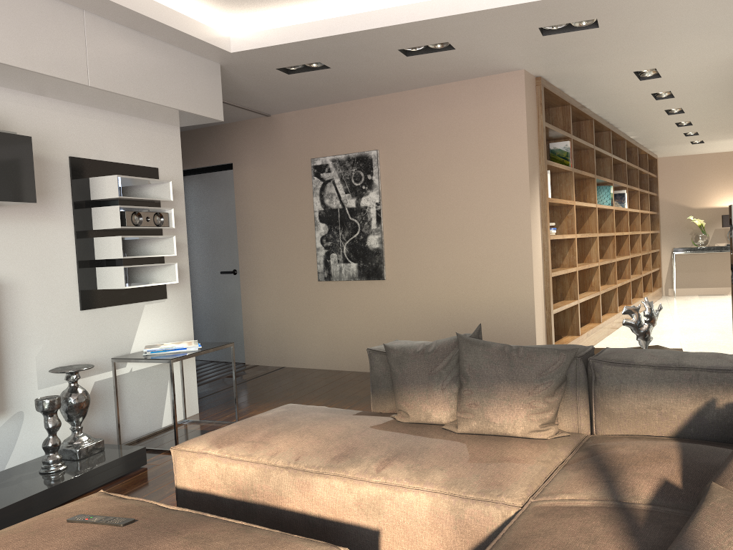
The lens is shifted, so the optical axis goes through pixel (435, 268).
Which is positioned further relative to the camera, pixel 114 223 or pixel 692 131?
pixel 692 131

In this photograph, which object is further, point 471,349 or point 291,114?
point 291,114

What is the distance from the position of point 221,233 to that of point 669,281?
8.08 meters

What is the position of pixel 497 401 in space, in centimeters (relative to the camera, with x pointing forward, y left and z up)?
(240, -23, -50)

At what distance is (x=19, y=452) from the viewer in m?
3.33

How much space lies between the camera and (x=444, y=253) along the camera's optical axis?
540 cm

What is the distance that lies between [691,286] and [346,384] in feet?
26.3

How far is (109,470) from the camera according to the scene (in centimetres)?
329

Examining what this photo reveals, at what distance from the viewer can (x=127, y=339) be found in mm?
4041

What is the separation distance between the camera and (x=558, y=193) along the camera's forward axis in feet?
20.2

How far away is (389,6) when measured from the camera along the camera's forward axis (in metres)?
3.95

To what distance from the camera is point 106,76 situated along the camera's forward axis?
348cm

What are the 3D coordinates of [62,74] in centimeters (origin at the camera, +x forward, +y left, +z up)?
(322, 191, 99)

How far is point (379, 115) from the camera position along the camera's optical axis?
5626 millimetres

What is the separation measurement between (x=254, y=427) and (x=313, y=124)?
3.87 m

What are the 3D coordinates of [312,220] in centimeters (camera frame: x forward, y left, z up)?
(604, 118, 47)

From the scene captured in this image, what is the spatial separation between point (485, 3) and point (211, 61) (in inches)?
77.4

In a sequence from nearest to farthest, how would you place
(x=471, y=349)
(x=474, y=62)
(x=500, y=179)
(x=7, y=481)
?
(x=471, y=349), (x=7, y=481), (x=474, y=62), (x=500, y=179)

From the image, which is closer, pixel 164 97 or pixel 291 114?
pixel 164 97

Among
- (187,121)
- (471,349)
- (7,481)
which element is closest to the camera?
(471,349)

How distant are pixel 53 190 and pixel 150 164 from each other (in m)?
0.80

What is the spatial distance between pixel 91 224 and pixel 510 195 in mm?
2996

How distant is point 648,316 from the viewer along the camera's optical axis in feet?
10.1
